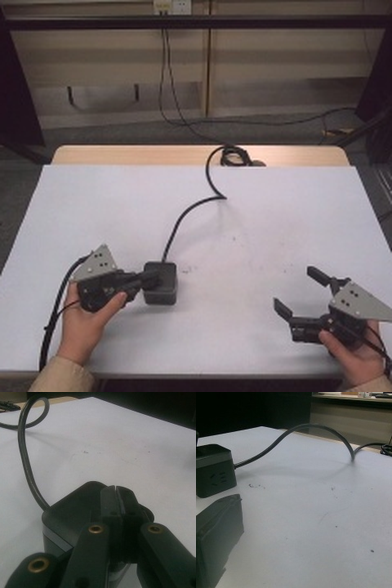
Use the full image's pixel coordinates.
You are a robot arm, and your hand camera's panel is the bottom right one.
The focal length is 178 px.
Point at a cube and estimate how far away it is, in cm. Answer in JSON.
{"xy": [207, 469], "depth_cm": 23.7}
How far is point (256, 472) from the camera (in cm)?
32.6
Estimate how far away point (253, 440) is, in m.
0.505
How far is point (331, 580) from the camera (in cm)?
14.9
